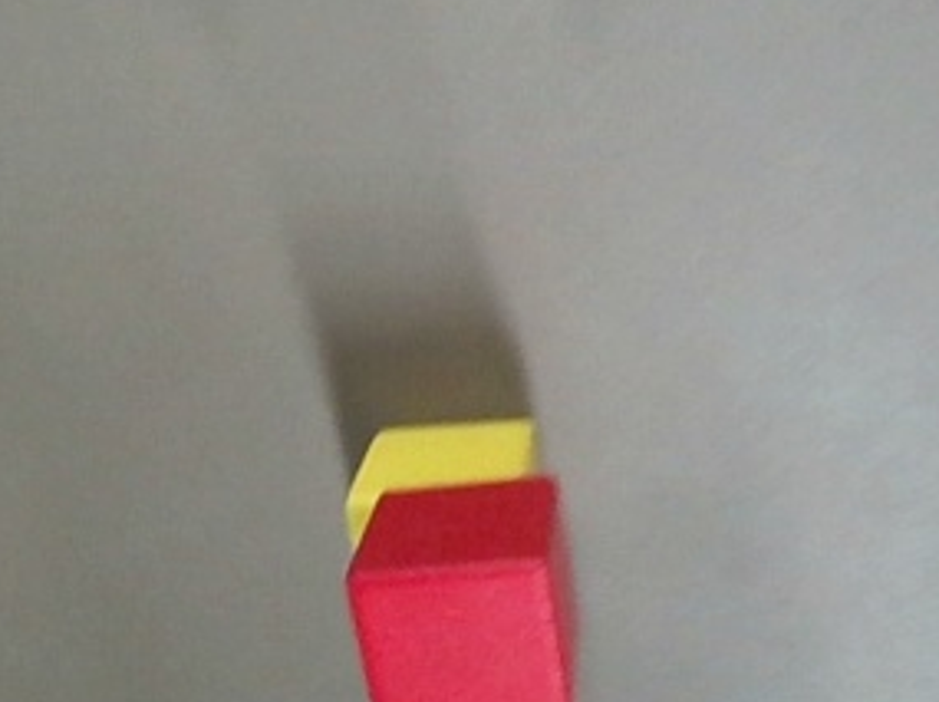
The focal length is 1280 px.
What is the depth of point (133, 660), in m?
0.433
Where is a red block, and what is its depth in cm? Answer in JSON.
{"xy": [459, 581], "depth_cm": 30.8}
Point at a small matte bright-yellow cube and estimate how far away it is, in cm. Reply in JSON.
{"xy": [495, 449], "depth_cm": 38.0}
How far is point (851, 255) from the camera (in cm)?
38.3
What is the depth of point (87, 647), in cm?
43.0
